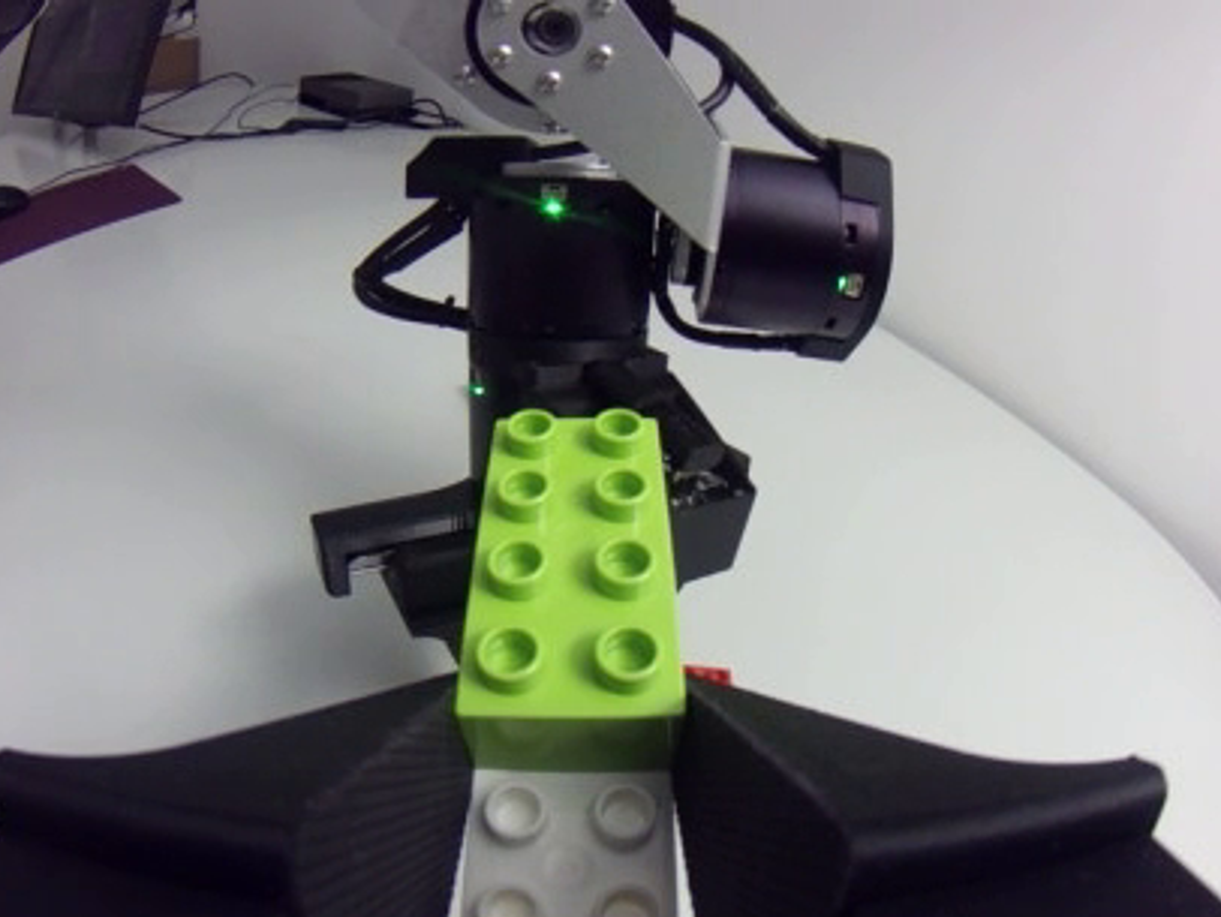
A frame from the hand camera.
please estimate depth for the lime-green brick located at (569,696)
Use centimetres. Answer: 9.5 centimetres
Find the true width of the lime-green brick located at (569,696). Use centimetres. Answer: 3.2 centimetres
